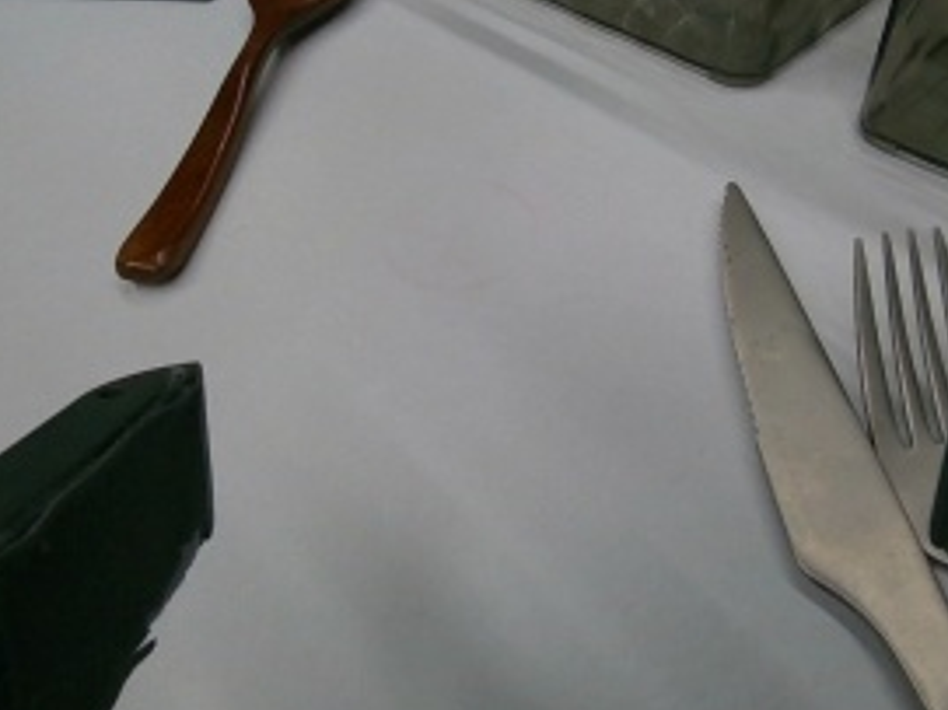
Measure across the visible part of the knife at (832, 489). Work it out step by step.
Physical size ≈ 2.0 cm
Endpoints: (782, 515), (875, 468)
Apparent size = √((875 - 782)² + (515 - 468)²) = 104 px
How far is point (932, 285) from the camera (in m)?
0.17
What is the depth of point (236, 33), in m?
0.27
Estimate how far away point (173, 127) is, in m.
0.24
